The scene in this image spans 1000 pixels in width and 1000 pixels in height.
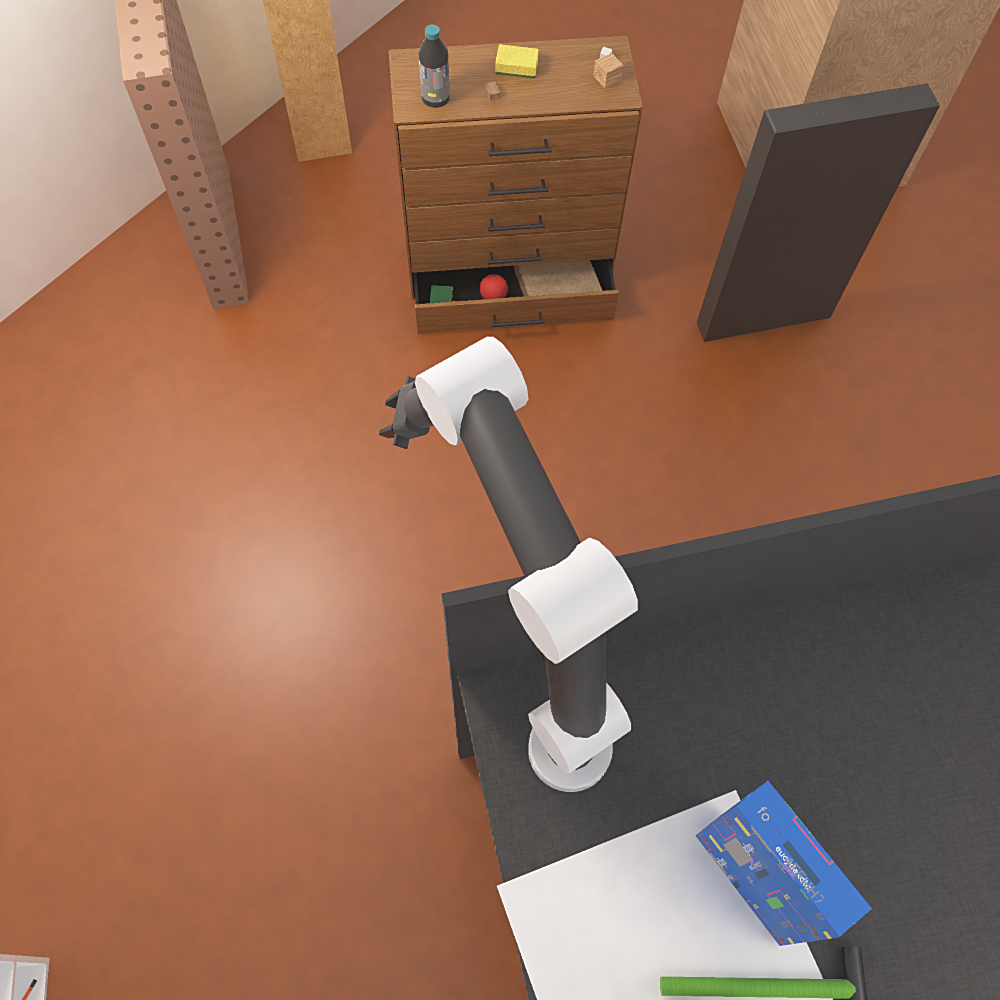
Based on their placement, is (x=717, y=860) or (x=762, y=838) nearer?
(x=762, y=838)

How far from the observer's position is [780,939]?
1.49 m

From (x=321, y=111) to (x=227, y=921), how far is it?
2.10 meters

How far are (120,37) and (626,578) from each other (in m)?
1.74

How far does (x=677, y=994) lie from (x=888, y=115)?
173.5 centimetres

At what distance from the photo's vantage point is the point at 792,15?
2.59 m

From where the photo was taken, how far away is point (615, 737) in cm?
143.8

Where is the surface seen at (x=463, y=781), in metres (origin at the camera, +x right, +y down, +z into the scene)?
(-0.081, 0.623, 2.289)

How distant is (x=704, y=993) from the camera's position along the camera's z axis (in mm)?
1462

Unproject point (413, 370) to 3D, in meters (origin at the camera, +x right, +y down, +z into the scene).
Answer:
(-0.230, -0.344, 2.745)

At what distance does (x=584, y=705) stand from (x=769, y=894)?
392 millimetres

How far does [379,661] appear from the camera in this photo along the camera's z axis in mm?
2403

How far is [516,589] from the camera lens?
1.13m

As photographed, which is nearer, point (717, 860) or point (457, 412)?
point (457, 412)

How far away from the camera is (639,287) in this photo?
287.3 centimetres

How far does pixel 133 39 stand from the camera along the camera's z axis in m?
2.15

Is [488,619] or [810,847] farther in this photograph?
[488,619]
